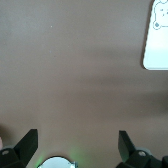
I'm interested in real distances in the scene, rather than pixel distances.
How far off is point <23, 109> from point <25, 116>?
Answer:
1.4 inches
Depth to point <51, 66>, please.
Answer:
The camera is 20.8 inches from point <51, 66>.
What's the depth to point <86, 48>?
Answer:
It's roughly 20.5 inches from the lens.
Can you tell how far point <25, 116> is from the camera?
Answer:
Somewhere near 23.0 inches.
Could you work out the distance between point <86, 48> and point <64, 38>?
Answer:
~3.4 inches
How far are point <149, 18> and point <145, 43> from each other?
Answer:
Straight line: 3.6 inches.
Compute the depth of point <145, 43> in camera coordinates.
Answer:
Maybe 21.2 inches.
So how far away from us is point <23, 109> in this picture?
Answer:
Its depth is about 22.6 inches.
